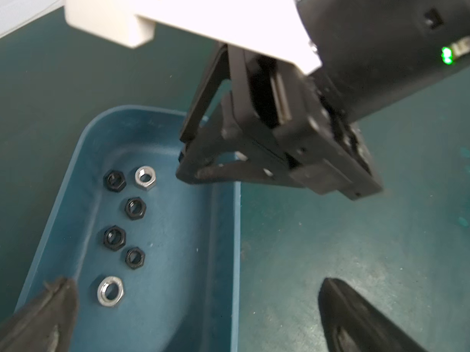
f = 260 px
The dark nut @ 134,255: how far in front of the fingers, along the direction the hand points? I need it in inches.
Roughly 5.3 inches ahead of the tips.
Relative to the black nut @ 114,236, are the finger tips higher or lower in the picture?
In the picture, the finger tips appear lower than the black nut @ 114,236.
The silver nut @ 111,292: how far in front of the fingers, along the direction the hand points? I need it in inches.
Roughly 4.2 inches ahead of the tips.
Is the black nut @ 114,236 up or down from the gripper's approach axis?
In gripper coordinates, pointing straight at the black nut @ 114,236 requires the gripper to move down.
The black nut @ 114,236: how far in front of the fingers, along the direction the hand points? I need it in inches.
Roughly 5.8 inches ahead of the tips.
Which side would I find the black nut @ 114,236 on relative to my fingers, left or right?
Looks like left.
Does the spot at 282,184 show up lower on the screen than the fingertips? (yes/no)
No.
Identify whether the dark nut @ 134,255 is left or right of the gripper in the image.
That's left.
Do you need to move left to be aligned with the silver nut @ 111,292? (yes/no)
yes
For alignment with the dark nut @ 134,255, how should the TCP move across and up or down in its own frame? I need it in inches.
To center the dark nut @ 134,255 on the tool axis, the gripper moves 2.7 inches left and 5.2 inches down.
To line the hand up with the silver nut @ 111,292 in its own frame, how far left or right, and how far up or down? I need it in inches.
The gripper should go 3.4 inches left and 5.9 inches down.
